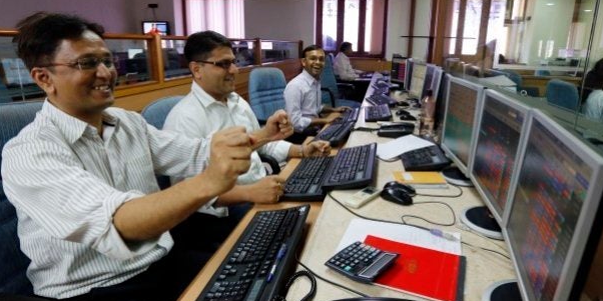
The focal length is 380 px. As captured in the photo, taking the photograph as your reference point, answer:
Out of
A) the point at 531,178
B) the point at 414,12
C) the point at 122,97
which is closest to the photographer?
the point at 531,178

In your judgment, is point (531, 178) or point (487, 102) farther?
point (487, 102)

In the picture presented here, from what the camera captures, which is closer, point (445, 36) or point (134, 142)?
point (134, 142)

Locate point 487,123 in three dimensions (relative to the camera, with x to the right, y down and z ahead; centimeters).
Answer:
(57, -8, 117)

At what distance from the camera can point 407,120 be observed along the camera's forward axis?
2.74 meters

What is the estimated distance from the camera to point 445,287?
2.63 ft

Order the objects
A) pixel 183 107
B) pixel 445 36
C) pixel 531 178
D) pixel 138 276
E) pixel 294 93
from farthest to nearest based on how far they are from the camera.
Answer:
1. pixel 445 36
2. pixel 294 93
3. pixel 183 107
4. pixel 138 276
5. pixel 531 178

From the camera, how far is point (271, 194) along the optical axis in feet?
4.35

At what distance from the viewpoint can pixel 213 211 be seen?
5.09ft

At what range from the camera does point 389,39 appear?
7589mm

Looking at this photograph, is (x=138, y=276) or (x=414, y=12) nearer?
(x=138, y=276)

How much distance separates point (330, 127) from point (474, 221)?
1452 millimetres

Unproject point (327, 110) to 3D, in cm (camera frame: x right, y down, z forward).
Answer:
(26, -41, 385)

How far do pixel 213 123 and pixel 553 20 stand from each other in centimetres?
422

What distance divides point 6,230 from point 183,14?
845 cm

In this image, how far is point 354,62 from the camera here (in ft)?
25.9

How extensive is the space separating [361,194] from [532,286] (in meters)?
0.65

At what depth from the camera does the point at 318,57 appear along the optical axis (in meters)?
3.49

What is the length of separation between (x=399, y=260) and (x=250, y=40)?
14.7 ft

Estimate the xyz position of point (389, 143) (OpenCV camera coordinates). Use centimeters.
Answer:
(46, -4, 198)

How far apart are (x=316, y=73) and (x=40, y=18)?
2.66 metres

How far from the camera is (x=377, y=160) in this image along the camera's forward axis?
1.72 m

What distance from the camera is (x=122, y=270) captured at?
1.05 metres
